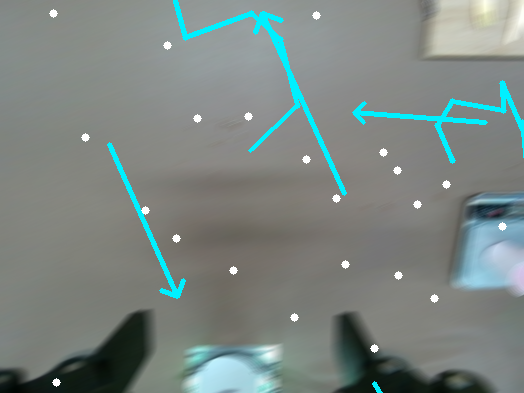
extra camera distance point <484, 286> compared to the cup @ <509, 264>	91 mm
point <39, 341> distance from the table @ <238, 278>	449 mm
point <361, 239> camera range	640 mm
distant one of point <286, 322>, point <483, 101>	point <286, 322>
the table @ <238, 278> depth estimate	652 mm
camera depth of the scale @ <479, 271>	638 mm
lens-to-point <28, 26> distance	501 mm
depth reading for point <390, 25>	527 mm
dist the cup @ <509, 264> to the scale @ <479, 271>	82 mm
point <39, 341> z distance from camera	673 mm
